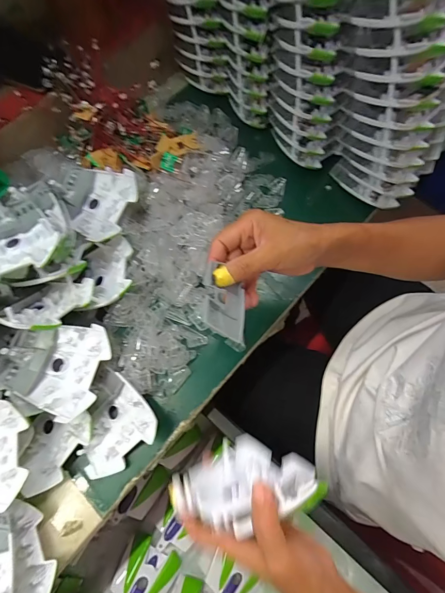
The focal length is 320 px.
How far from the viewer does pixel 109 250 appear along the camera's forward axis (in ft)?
1.42

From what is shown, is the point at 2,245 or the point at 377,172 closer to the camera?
the point at 2,245

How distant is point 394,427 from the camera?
1.219ft

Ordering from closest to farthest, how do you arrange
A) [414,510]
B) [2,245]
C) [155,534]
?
[414,510], [2,245], [155,534]

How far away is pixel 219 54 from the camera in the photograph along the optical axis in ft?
1.70

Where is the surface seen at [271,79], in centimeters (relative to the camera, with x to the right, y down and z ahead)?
(7.1, -31.7, 47.3)

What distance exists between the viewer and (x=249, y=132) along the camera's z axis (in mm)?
531

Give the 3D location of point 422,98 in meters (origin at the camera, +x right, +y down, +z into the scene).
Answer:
(0.200, -0.198, 0.325)

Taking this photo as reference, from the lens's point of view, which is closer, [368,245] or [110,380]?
[368,245]

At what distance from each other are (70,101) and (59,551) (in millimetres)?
551

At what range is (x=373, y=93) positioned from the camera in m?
0.37

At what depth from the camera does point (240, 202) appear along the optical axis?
48.6cm

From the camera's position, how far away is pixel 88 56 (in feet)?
1.52

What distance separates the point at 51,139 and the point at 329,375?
56.2 centimetres

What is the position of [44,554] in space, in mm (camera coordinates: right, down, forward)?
(-183, 265, 333)

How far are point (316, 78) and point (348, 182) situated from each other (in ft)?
0.50

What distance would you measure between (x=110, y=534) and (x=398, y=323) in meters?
0.58

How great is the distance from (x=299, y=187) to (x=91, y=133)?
1.021ft

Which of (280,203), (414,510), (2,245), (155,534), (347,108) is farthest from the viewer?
(155,534)

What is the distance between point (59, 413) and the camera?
339mm

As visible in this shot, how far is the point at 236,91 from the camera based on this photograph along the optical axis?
523 mm

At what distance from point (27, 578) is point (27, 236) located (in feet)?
1.15

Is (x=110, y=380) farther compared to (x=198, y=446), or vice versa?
(x=198, y=446)
